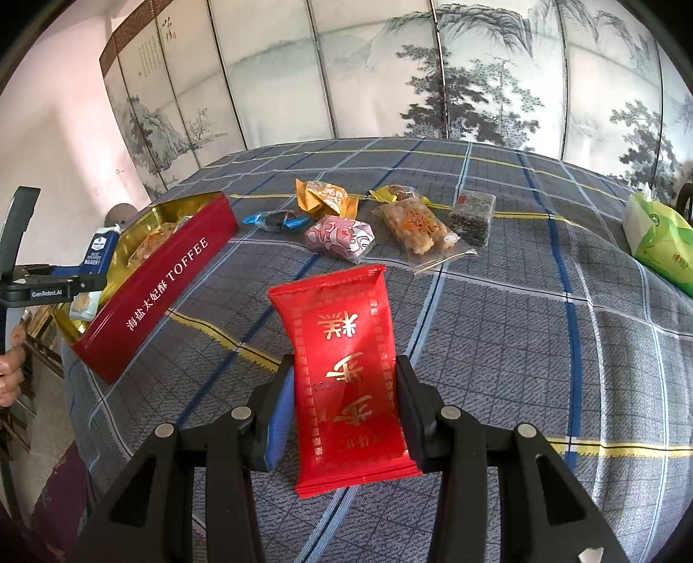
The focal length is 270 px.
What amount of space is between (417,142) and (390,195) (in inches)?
13.05

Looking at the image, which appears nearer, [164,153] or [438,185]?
[438,185]

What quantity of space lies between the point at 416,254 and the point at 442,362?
9.7 cm

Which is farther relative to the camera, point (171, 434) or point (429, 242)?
point (429, 242)

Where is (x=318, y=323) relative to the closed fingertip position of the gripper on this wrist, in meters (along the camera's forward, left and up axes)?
(-0.016, 0.012, 0.024)

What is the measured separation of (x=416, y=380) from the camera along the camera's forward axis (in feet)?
0.31

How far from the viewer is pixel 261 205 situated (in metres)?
0.34

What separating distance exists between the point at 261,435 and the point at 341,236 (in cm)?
16.2

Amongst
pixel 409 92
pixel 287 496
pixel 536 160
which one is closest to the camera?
pixel 287 496

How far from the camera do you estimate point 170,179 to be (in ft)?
5.16

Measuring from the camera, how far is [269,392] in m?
0.09

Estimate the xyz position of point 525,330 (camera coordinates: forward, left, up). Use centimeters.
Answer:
(14.0, -11.4, -2.3)

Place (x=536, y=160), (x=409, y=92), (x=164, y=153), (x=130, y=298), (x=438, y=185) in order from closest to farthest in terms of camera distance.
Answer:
(x=130, y=298) → (x=438, y=185) → (x=536, y=160) → (x=409, y=92) → (x=164, y=153)

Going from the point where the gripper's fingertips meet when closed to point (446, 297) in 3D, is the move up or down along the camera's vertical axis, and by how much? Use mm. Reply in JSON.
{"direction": "up", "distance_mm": 35}

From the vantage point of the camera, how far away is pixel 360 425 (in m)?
0.10

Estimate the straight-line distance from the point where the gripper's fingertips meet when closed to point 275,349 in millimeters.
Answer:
56

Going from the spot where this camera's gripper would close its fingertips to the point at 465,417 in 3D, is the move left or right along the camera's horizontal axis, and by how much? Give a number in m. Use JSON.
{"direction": "right", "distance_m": 0.036}

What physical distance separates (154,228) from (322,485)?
0.41m

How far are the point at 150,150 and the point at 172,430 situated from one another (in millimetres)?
2268

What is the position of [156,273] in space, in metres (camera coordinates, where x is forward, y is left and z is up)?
(0.193, 0.168, 0.018)

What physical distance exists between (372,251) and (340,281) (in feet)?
0.35

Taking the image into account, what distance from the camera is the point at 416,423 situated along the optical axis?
2.88 inches

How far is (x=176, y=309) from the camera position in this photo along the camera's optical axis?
0.21 m

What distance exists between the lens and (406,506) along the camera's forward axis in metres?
0.09

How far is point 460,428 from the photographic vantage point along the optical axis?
0.07m

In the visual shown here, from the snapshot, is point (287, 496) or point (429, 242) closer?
point (287, 496)

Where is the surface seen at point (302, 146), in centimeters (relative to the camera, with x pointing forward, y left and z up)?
(58.9, 10.8, 37.2)
